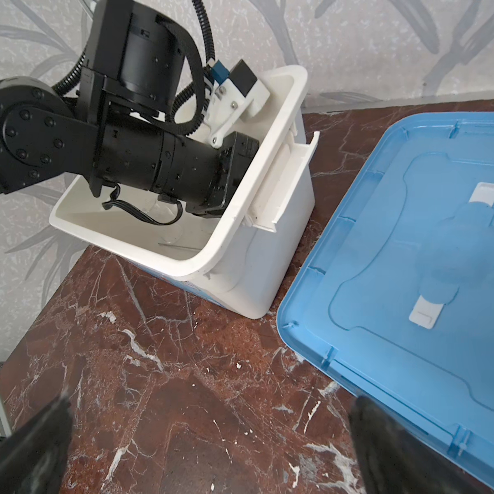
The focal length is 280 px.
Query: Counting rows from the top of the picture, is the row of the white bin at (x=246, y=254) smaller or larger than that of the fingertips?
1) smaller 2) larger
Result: 1) smaller
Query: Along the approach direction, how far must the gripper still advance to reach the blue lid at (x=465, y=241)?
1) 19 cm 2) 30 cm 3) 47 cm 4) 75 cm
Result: 1) 19 cm
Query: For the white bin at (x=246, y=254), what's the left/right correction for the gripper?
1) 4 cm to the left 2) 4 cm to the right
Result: 2) 4 cm to the right
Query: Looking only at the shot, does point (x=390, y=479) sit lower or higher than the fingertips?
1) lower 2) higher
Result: 1) lower
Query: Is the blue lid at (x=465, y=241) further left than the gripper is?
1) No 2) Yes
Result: 1) No
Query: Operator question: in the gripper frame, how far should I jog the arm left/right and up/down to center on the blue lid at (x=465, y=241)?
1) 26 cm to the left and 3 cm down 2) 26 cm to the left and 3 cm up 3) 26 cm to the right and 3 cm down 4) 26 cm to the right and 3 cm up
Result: 3) 26 cm to the right and 3 cm down
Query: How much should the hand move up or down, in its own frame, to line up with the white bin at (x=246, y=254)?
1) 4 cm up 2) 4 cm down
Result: 2) 4 cm down
